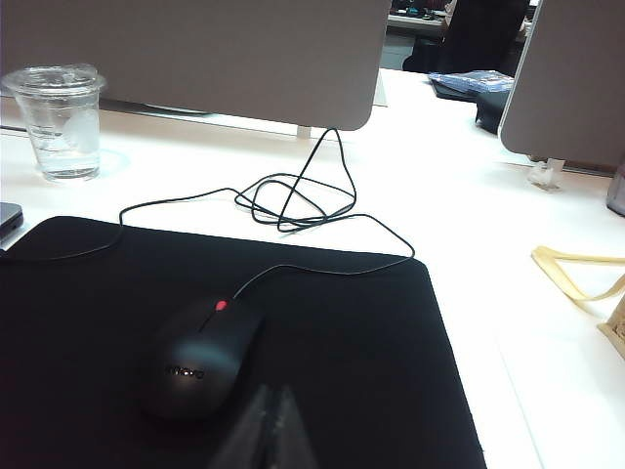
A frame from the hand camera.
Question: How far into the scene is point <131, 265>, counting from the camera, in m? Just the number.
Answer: 0.369

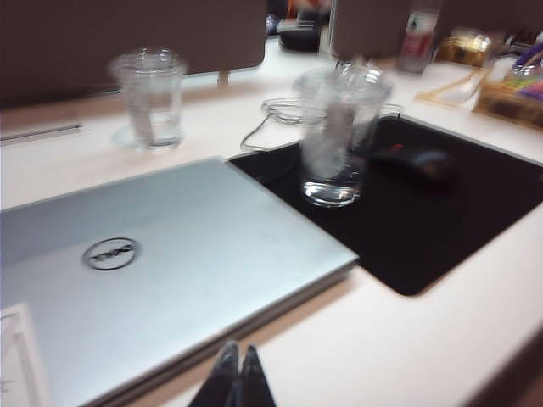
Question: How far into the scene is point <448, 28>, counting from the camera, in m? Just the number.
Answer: 1.161

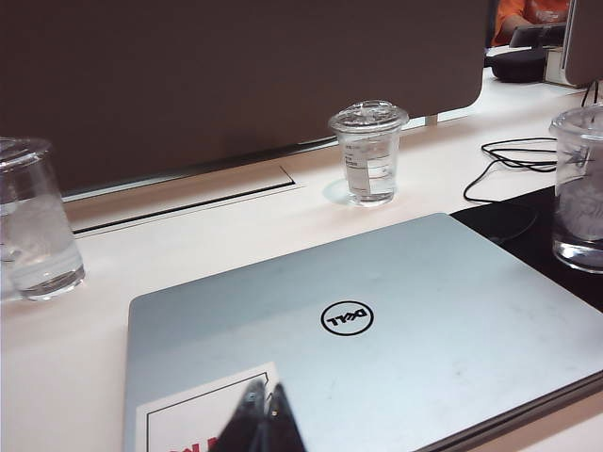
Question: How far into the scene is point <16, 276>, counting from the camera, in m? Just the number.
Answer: 0.420

